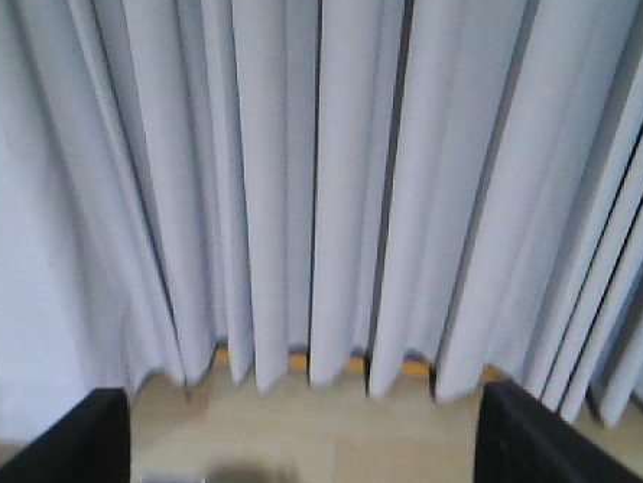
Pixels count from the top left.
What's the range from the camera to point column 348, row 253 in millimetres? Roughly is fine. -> The estimated depth of point column 348, row 253 from the camera is 1121 millimeters.
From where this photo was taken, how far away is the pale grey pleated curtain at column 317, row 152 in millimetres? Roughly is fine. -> In camera coordinates, the pale grey pleated curtain at column 317, row 152 has a depth of 994 millimeters.
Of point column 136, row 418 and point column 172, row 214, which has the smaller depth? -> Of the two, point column 136, row 418 and point column 172, row 214, the one nearest the camera is point column 172, row 214.
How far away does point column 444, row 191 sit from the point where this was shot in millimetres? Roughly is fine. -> The distance between the lens and point column 444, row 191 is 1048 millimeters.
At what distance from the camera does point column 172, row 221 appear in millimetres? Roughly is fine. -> Along the camera's viewing axis, point column 172, row 221 is 1073 millimeters out.
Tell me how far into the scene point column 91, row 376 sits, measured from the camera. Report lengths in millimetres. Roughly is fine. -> In camera coordinates, point column 91, row 376 has a depth of 1120 millimeters.
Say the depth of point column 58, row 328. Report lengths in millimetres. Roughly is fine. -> The depth of point column 58, row 328 is 1054 millimeters.
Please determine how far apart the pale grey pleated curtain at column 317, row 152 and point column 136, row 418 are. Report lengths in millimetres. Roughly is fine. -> In the real scene, the pale grey pleated curtain at column 317, row 152 and point column 136, row 418 are separated by 659 millimeters, point to point.
